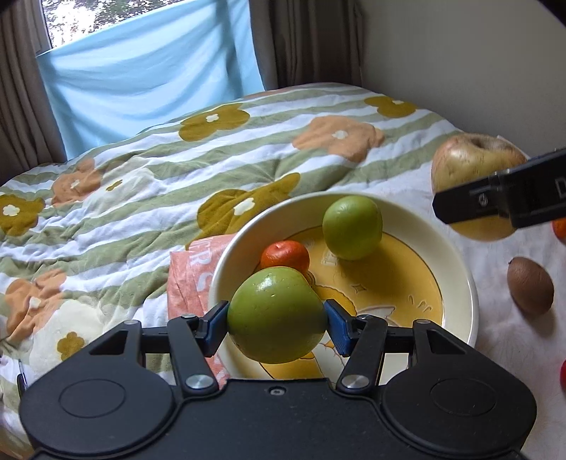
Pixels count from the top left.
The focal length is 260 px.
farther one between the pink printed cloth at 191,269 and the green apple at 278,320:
pink printed cloth
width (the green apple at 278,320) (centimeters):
4.9
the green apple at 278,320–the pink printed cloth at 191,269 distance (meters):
0.142
